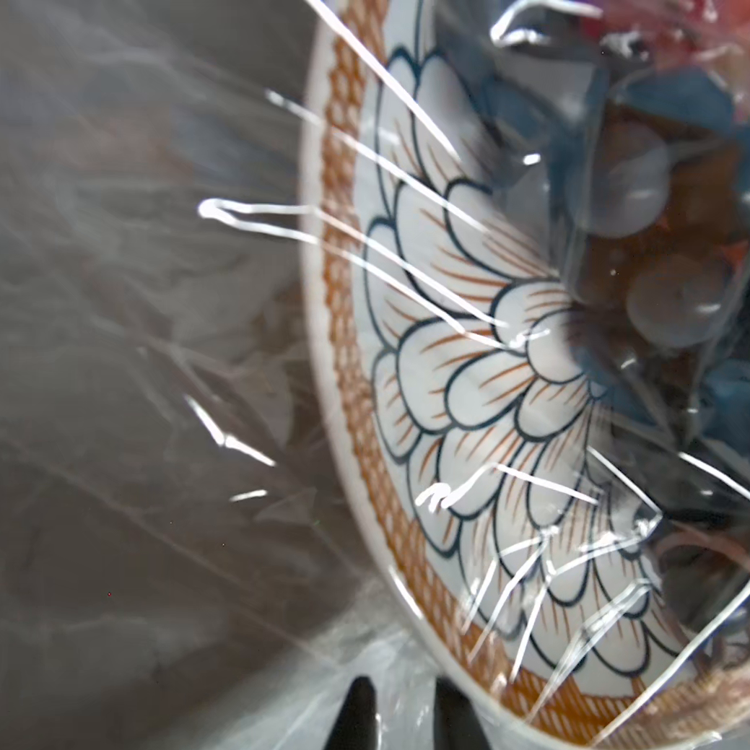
<question>how much do we translate the arm in the plane perpendicular to the gripper's axis to target the plastic wrap at column 242, row 450
Measure in centimetres. Roughly is fine.</question>
<answer>left by 3; up by 4</answer>
<question>After a 1 cm push forward along its pointing axis, is the end effector still shy of the plastic wrap at column 242, row 450?</question>
<answer>Yes</answer>
